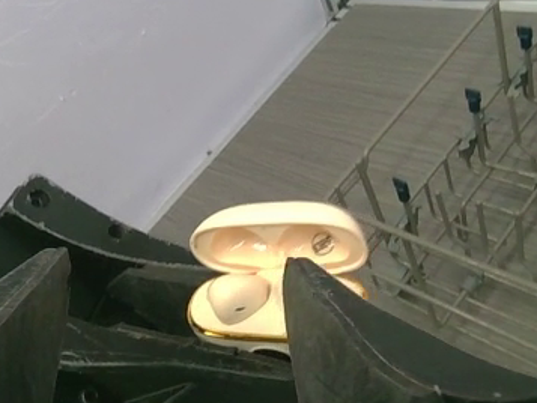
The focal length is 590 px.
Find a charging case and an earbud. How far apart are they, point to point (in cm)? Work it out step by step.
Charging case: at (247, 241), depth ≈ 17.6 cm
Earbud: at (236, 296), depth ≈ 17.0 cm
Gap in the image plane ≈ 1.6 cm
Depth gap = 17.6 - 17.0 = 0.6 cm
Straight-line distance = √(gap in the image plane² + depth gap²) = √(1.6² + 0.6²) = 1.7 cm
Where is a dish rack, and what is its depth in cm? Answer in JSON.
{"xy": [515, 224], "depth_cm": 48.5}
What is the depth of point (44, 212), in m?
0.214
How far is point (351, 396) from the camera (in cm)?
9.0
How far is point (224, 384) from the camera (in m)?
0.173
